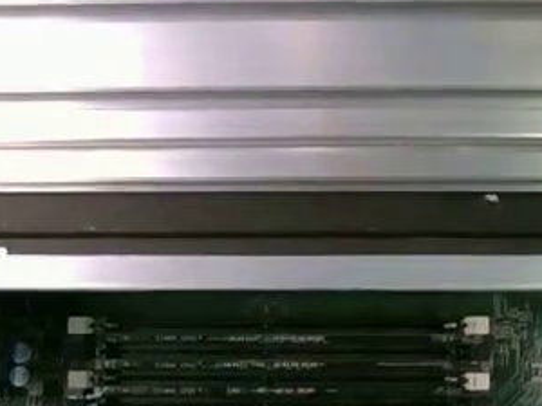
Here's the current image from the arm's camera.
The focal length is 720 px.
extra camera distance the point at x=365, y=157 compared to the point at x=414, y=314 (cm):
4.5
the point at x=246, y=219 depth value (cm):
13.4
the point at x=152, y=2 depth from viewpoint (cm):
33.1
